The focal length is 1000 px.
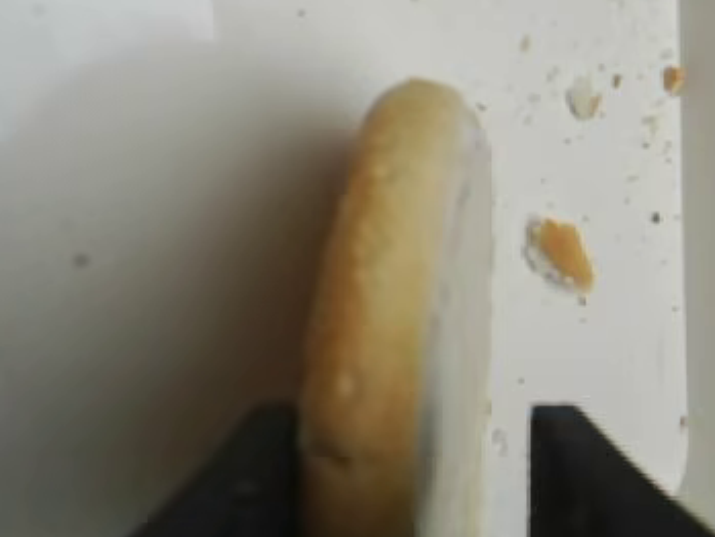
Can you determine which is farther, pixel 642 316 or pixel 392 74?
pixel 642 316

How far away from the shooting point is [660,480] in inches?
10.09

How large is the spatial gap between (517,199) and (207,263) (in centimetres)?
6.8

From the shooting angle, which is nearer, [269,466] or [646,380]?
[269,466]

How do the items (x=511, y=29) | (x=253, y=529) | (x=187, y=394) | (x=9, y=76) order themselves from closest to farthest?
(x=253, y=529) < (x=9, y=76) < (x=187, y=394) < (x=511, y=29)

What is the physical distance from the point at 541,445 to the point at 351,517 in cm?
2.2

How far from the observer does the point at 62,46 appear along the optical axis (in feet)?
0.45

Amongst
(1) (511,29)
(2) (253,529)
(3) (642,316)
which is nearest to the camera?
(2) (253,529)

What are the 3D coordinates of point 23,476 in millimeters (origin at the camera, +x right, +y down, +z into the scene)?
(-48, 30, 149)

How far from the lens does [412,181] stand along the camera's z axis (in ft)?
0.37

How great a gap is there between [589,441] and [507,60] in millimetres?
99

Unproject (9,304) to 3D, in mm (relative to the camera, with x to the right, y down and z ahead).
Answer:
(-48, 5, 141)

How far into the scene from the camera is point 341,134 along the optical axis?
0.548ft

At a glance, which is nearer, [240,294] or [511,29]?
[240,294]

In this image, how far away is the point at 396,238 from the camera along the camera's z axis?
0.359ft

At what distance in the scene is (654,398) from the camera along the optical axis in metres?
0.24

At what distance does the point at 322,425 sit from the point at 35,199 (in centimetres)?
6.0

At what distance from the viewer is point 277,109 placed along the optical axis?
15.9 cm

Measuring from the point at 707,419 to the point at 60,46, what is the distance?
0.19 m

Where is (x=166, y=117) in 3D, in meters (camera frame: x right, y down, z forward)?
(-0.028, -0.022, 0.148)

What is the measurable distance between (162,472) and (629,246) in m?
0.12

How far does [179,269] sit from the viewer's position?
15.5cm

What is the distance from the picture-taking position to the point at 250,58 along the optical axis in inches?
6.04
